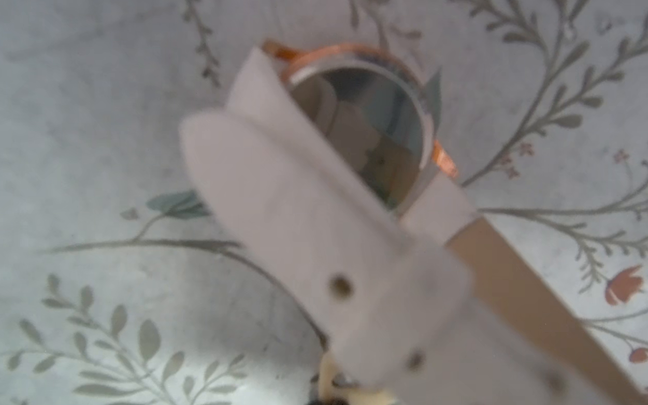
1. I need to know which is nearer the camera, the spot at pixel <442, 114> or the spot at pixel <312, 398>.
The spot at pixel <442, 114>.
2. I need to know which is nearer the camera, the spot at pixel <219, 104> or the spot at pixel <154, 355>.
The spot at pixel <219, 104>.
3. quick q: the spot at pixel <71, 190> under 40mm from the cam? (Y/N)
N.
4. What's the spatial distance between the spot at pixel <312, 398> and the spot at pixel <71, 190>? Give it in millimetres.
About 73mm.
5. Give me the depth of the spot at pixel <506, 118>. Give it in millimetres.
About 68mm.
6. What distance separates the spot at pixel <644, 60> from the camera? Give it in millimetres.
About 65mm.
